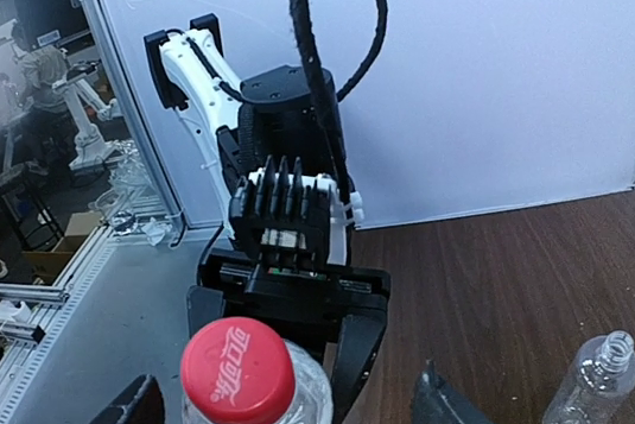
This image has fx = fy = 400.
1. If the plain bottle near (592, 390) is struck on the side facing away from the red cap near (237, 373), which way does it get knocked from the camera's view, right or left?
Left
2. To bring the camera into contact with one of the plain bottle near (592, 390) or the red cap near (237, 373), which needs less travel?
The red cap
3. If a crop box centered on the red cap near (237, 373) were slid until it was centered on the plain bottle near (592, 390), would it slide left or right?
Right
4. Towing the red cap near (237, 373) and the plain bottle near (592, 390) away from the lens together, is the red cap near (237, 373) the trailing one?
Yes
